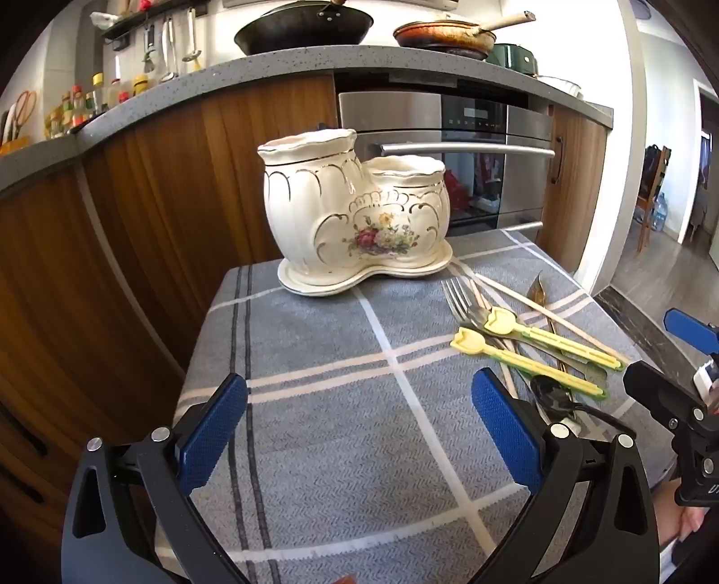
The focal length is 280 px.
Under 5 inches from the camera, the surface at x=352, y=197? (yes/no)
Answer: No
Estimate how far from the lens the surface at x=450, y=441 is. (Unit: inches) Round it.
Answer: That's 6 inches.
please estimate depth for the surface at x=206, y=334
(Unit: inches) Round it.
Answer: It's roughly 10 inches from the lens.
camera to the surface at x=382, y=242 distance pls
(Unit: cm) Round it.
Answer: The camera is 24 centimetres from the surface at x=382, y=242.
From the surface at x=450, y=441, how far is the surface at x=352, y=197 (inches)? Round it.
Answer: approx 8 inches
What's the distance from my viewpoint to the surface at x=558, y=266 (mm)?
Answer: The camera is 285 millimetres from the surface at x=558, y=266.
